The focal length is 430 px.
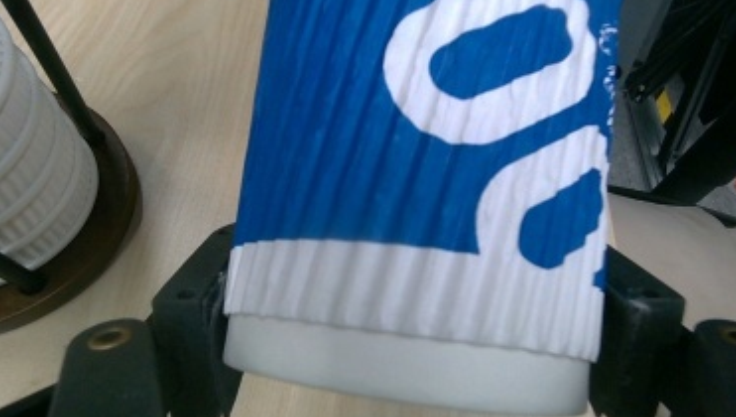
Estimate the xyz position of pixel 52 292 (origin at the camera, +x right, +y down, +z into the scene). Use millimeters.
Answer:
(-113, 30, 149)

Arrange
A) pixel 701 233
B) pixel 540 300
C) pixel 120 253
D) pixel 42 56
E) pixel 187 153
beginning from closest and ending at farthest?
pixel 540 300
pixel 42 56
pixel 120 253
pixel 187 153
pixel 701 233

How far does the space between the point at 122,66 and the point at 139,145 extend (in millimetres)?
52

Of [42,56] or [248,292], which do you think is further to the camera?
[42,56]

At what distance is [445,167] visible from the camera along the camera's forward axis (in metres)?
0.06

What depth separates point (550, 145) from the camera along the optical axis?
61mm

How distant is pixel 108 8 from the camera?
0.23m

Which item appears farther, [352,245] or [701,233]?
[701,233]

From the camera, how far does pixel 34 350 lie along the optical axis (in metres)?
0.15

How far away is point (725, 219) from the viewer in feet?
1.22

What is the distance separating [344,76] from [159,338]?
5.0 centimetres

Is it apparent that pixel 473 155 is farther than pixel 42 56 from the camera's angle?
No

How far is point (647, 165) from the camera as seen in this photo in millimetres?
1143

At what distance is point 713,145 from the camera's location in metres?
0.44

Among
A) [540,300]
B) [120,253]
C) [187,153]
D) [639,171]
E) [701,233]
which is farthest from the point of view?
[639,171]

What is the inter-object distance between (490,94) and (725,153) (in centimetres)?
49.7

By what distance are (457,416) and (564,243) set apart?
0.426ft

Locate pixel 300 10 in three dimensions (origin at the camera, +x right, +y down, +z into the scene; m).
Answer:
(-0.010, -0.030, 0.066)

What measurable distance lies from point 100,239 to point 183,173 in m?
0.05

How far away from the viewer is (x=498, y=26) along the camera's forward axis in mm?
61

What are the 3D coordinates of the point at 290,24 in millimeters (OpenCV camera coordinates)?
(-12, -29, 68)

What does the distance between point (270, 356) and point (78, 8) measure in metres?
0.26

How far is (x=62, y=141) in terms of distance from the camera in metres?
0.14
